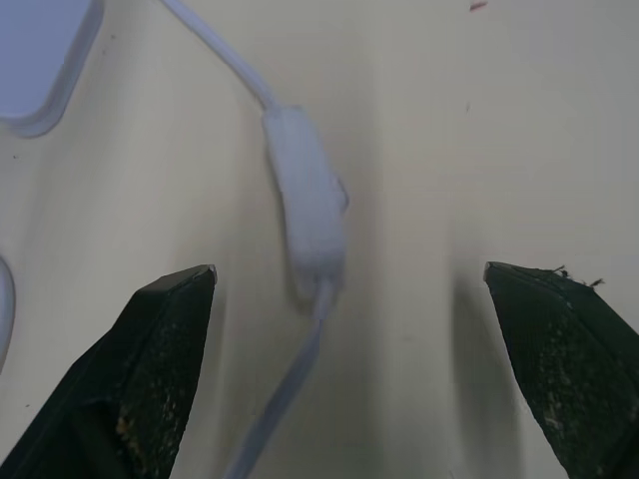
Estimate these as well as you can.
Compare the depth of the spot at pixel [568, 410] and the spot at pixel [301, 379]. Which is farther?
The spot at pixel [301, 379]
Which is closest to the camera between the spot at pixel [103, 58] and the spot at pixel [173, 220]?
The spot at pixel [173, 220]
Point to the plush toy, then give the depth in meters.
No plush toy visible
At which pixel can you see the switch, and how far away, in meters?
[307, 209], 0.113 metres
